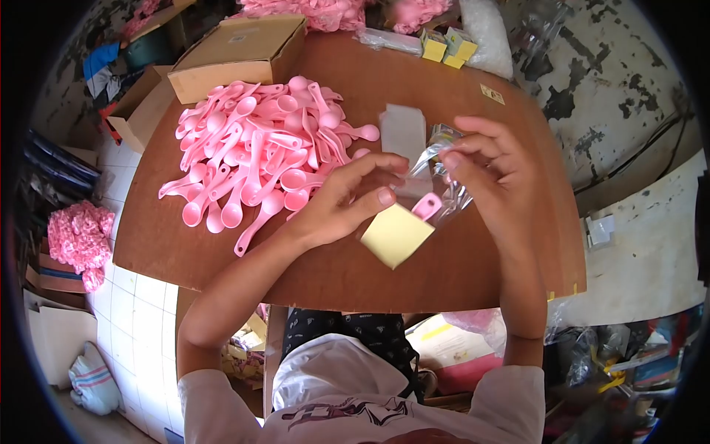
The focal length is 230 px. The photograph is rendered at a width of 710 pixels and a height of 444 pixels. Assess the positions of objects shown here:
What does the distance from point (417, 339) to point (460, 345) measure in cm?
23.4

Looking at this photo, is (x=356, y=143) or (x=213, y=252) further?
(x=356, y=143)

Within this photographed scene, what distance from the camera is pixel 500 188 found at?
169mm

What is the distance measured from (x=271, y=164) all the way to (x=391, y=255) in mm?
210

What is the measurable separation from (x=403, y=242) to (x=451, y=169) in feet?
0.345

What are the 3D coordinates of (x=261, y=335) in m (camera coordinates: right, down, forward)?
(-0.420, 0.436, 0.795)

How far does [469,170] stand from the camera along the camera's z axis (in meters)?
0.175

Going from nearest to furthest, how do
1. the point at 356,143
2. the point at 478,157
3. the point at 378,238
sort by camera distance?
the point at 478,157 < the point at 378,238 < the point at 356,143

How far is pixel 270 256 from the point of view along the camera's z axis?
23.1 cm

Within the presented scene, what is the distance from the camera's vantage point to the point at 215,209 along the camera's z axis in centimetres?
30.3

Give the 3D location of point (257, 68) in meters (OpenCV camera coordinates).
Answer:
(-0.192, -0.287, 0.304)

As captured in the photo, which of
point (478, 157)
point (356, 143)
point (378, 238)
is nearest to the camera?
point (478, 157)

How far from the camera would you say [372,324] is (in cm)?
45.6

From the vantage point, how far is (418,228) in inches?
9.36

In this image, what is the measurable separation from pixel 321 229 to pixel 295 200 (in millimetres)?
116

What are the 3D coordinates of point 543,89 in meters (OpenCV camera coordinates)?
(1.305, -1.010, 1.046)

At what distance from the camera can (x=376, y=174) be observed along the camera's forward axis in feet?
0.909

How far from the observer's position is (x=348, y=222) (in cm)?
21.3

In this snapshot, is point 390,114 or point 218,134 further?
point 390,114

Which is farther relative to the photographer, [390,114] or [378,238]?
[390,114]

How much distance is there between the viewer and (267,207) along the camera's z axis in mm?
312

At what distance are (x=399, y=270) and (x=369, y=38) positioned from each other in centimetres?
63.7

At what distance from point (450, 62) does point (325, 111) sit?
517 mm
